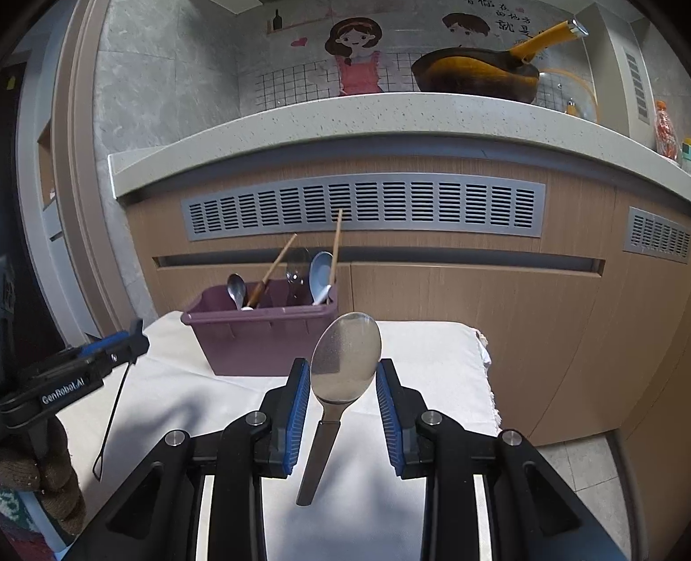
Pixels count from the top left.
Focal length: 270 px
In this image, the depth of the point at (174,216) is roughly 43.4 centimetres.
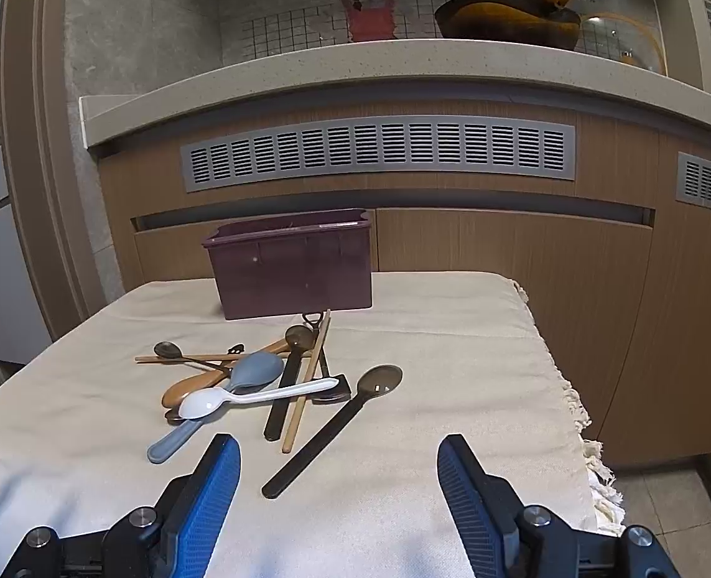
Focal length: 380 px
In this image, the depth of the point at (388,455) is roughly 23.3 centimetres.
